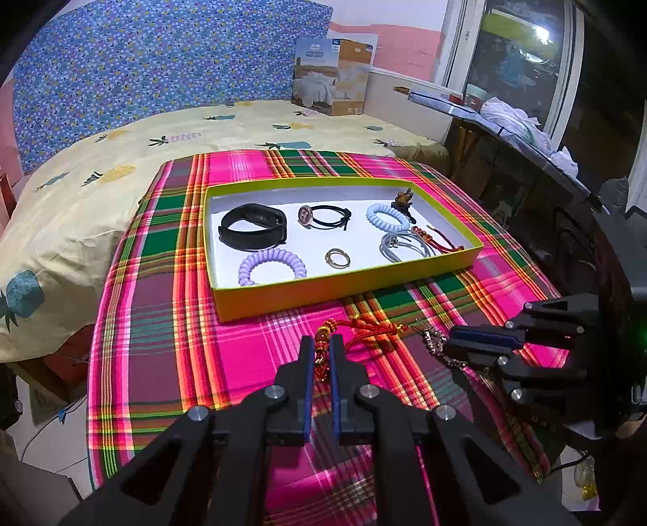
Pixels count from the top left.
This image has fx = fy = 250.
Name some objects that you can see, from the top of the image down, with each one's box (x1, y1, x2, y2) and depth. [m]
- yellow shallow box: [203, 177, 483, 322], 0.222 m
- light blue spiral hair tie: [366, 204, 411, 233], 0.292 m
- black smart wristband: [218, 204, 287, 250], 0.235 m
- black cord bracelet: [298, 205, 351, 231], 0.248 m
- purple spiral hair tie: [238, 248, 307, 286], 0.209 m

